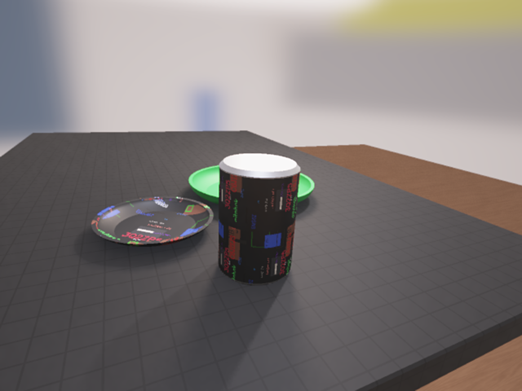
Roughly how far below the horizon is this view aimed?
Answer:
20 deg.
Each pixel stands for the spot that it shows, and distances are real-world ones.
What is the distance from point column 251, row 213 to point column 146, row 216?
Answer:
209 millimetres.
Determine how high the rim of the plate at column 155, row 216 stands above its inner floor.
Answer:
13 millimetres.
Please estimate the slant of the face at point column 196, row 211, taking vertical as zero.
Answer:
56 deg.
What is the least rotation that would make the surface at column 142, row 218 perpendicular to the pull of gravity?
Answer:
0 deg.
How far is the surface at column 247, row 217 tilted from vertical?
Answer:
0 deg.
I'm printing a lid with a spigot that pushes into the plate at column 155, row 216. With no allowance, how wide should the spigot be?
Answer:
131 millimetres.
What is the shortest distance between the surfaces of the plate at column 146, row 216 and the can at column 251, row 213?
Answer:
37 millimetres.
